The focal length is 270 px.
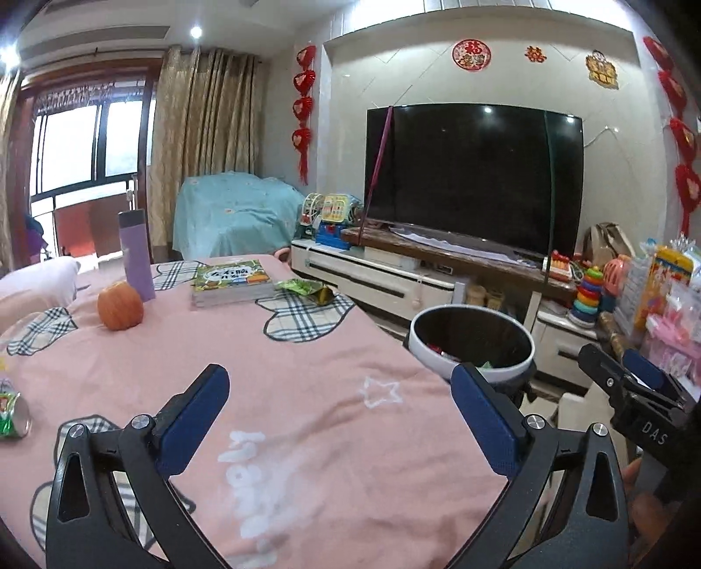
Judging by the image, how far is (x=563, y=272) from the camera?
826mm

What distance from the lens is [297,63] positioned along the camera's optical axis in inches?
67.89

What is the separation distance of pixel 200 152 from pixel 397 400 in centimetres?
260.5

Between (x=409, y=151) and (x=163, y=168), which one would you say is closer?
(x=409, y=151)

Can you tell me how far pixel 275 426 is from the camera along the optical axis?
0.765 feet

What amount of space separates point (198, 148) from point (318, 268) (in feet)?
5.450

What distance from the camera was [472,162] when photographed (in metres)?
1.082

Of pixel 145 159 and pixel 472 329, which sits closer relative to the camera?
pixel 472 329

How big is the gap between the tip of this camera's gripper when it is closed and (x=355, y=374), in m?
0.199

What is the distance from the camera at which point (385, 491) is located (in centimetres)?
17.0

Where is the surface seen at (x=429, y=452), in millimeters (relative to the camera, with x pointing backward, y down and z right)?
(-206, 152, 85)

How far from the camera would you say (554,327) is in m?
0.823

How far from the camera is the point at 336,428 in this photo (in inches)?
9.29

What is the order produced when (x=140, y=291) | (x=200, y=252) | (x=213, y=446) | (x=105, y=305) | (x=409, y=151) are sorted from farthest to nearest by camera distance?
(x=200, y=252), (x=409, y=151), (x=140, y=291), (x=105, y=305), (x=213, y=446)

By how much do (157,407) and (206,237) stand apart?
172.1 centimetres

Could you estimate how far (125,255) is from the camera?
0.421 metres

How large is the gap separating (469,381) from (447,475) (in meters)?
0.161

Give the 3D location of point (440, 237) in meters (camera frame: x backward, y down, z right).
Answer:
(-1.318, -0.263, 0.539)

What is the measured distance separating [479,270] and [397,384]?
94.5 centimetres

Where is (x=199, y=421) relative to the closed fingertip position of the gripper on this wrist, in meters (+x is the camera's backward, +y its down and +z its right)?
(0.052, 0.013, -0.049)

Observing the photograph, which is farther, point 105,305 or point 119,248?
point 119,248

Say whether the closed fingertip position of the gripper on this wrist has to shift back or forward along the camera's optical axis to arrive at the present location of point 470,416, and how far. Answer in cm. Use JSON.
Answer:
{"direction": "back", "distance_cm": 4.5}

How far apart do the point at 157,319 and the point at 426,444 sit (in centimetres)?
45.7

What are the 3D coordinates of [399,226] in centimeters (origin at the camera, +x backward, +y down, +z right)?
(-156.8, -37.2, 37.6)

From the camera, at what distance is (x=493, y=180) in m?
1.040

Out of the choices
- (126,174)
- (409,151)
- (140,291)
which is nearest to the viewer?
(140,291)

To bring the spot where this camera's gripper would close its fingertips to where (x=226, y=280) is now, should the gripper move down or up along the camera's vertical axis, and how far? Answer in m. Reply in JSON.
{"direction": "up", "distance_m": 0.049}
